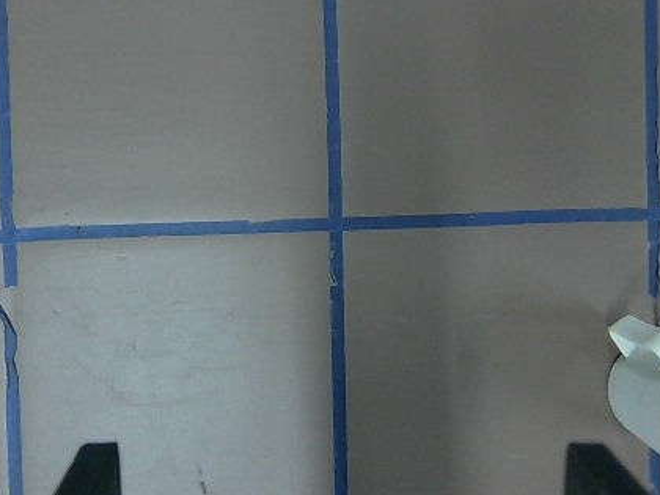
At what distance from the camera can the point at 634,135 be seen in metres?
0.557

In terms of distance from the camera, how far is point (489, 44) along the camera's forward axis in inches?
21.25

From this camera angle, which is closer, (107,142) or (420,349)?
(107,142)

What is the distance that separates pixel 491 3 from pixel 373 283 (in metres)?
0.224

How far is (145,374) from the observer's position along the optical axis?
21.15 inches

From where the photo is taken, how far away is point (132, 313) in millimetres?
532

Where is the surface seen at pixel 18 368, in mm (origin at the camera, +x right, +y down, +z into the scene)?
(-229, 89, 528)

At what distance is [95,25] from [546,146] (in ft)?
1.128

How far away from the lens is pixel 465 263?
55.3 cm

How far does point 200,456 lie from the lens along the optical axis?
54.7 cm

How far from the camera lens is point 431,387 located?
1.834ft

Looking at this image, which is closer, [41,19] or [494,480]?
[41,19]

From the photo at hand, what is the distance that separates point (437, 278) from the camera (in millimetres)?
552

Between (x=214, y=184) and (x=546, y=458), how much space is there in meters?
0.323

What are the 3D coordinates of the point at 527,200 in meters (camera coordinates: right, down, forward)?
(0.146, -0.036, 0.553)

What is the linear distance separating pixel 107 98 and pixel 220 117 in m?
0.083

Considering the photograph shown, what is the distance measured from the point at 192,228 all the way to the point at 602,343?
319 millimetres

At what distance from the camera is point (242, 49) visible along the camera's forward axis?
1.714 feet

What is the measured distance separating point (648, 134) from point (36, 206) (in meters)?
0.456

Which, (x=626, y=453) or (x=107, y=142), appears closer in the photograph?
(x=107, y=142)

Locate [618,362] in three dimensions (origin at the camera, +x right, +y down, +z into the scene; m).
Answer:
(0.214, 0.085, 0.565)
